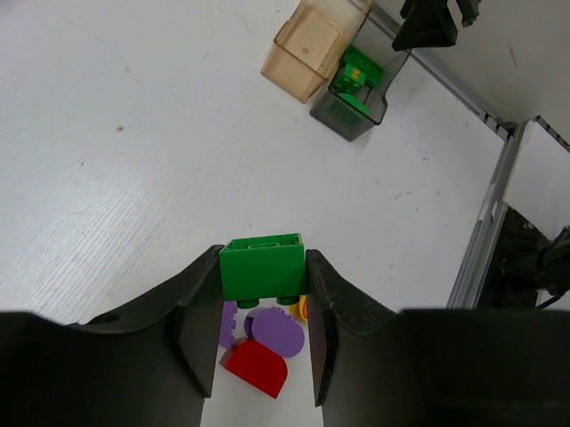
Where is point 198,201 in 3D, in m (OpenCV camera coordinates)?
(-0.091, -0.017, 0.398)

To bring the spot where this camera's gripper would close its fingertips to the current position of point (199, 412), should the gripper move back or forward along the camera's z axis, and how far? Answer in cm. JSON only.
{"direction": "back", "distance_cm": 4.6}

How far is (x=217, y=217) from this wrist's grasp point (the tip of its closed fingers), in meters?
0.262

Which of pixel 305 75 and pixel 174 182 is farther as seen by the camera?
pixel 305 75

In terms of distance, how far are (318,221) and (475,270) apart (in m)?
0.271

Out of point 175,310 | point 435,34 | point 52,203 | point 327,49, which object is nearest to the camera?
point 175,310

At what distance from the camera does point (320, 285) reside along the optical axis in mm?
102

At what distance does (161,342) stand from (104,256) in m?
0.322

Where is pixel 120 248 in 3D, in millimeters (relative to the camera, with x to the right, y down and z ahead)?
(-163, 33, 360)

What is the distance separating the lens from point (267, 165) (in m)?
0.439

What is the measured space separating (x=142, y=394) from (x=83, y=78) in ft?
1.350

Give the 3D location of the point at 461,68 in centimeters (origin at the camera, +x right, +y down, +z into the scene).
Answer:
(34.0, -27.6, 64.1)

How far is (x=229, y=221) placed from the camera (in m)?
0.407

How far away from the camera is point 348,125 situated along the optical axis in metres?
0.460

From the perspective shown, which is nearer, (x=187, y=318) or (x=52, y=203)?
(x=187, y=318)

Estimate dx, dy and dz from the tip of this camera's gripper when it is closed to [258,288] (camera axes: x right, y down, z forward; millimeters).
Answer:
(-2, 10, -18)

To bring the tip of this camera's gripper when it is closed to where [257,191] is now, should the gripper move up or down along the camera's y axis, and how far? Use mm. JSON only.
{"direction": "up", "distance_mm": 47}

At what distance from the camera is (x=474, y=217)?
549 millimetres

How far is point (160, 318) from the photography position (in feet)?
0.245

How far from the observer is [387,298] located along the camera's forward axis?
0.463 metres

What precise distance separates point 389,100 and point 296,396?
43.4 cm

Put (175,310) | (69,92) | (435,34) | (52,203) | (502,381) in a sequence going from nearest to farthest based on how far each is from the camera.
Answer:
(502,381)
(175,310)
(52,203)
(69,92)
(435,34)

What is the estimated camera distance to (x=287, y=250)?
129 mm

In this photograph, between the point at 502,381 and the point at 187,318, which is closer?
the point at 502,381

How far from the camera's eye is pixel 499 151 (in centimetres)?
60.1

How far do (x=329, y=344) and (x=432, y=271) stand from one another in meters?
0.472

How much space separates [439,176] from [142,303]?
54.1cm
